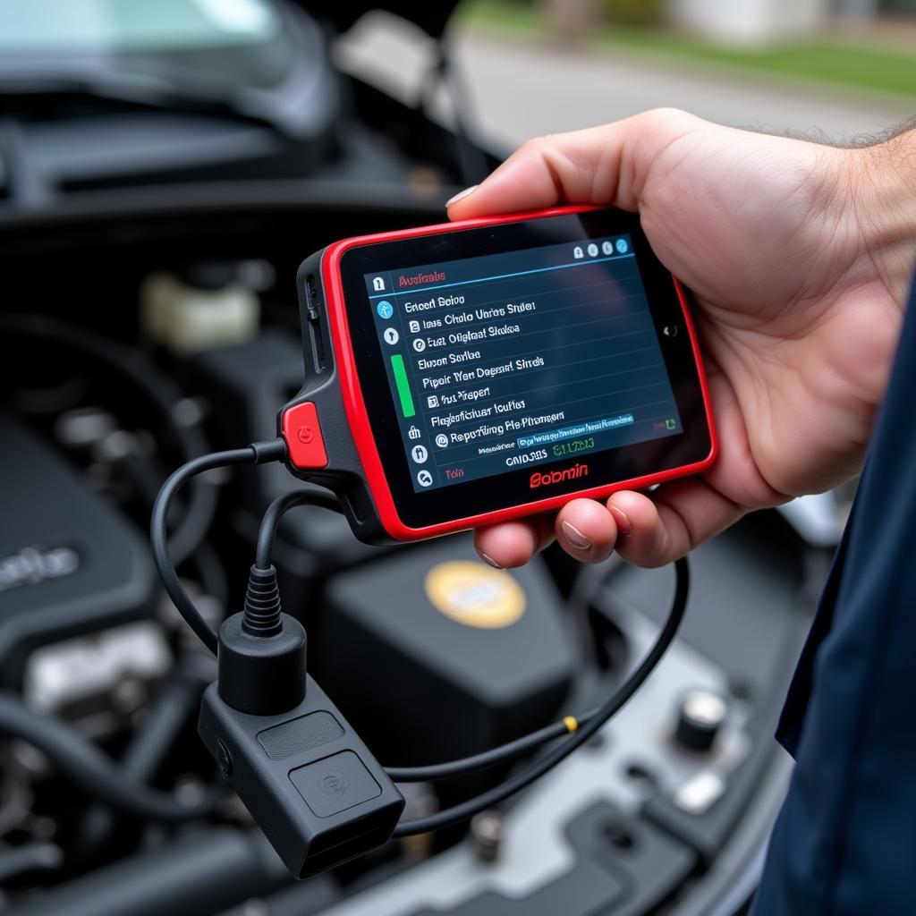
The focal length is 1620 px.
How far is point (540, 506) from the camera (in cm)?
51.8
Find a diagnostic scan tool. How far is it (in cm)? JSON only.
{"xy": [492, 372], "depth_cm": 51.2}
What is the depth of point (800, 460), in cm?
53.4
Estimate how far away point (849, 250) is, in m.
0.522
